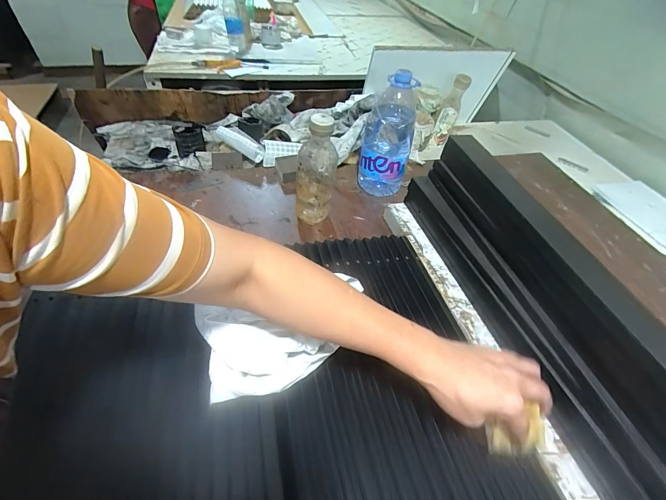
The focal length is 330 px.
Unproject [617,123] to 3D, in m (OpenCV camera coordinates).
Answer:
(0.743, -0.330, 0.848)

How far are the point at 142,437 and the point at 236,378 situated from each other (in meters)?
0.12

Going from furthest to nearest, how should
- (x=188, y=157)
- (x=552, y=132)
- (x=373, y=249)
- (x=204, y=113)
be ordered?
(x=552, y=132)
(x=204, y=113)
(x=188, y=157)
(x=373, y=249)

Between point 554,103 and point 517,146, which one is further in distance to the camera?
point 554,103

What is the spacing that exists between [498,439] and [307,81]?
1282mm

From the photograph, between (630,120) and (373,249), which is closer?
(373,249)

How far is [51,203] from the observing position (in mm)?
177

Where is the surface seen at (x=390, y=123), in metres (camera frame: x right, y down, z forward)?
(0.119, -0.258, 0.665)

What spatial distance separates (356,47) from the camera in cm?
144.3

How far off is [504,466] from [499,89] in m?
1.32

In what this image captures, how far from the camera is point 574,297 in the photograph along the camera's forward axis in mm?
354

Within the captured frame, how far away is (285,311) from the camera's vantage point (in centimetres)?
31.7

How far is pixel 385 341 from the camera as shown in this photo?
317 millimetres

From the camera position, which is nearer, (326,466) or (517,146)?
(326,466)

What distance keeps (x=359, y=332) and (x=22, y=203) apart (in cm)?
26.2

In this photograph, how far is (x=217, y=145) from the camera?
834 millimetres

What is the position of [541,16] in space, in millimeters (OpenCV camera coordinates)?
(666, -746, 1039)

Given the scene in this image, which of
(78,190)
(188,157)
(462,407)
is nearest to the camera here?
(78,190)

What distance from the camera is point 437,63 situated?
2.618 feet

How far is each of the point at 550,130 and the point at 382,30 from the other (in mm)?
937

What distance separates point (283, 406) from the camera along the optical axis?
14.79 inches

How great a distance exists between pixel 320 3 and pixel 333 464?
2417 millimetres

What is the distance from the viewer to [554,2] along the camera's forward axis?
101.2 centimetres
